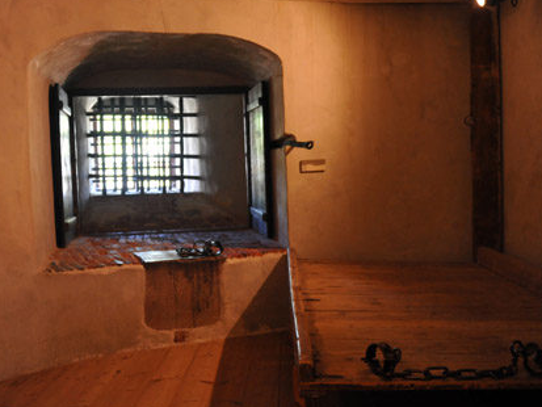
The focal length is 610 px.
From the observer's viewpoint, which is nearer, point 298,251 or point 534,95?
point 534,95

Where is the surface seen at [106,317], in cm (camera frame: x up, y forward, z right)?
(-86, 465, -125)

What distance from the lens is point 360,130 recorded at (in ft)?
16.6

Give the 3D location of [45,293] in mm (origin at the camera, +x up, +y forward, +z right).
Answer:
(-646, 4408, -1621)

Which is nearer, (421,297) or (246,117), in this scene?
(421,297)

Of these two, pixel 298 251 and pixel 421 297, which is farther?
pixel 298 251

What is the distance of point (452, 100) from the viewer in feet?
16.6

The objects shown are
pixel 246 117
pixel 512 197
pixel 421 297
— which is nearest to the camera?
pixel 421 297

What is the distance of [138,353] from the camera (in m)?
4.69

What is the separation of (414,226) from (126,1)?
9.57 ft

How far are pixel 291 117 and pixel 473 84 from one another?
1507 mm

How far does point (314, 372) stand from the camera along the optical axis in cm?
248

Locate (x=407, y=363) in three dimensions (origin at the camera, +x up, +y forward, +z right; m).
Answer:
(-0.70, 2.65, 0.60)

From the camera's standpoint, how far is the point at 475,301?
146 inches

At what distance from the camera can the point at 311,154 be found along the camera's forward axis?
5024 mm

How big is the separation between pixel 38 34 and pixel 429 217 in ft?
11.0

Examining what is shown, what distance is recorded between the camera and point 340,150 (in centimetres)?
505

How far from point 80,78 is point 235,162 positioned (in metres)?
2.07

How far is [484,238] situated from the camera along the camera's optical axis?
16.1 ft

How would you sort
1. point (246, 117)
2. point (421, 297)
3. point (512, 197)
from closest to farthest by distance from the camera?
point (421, 297) < point (512, 197) < point (246, 117)

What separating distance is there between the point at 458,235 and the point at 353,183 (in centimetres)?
101

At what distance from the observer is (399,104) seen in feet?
16.6

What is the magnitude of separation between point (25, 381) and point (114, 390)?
2.26 feet
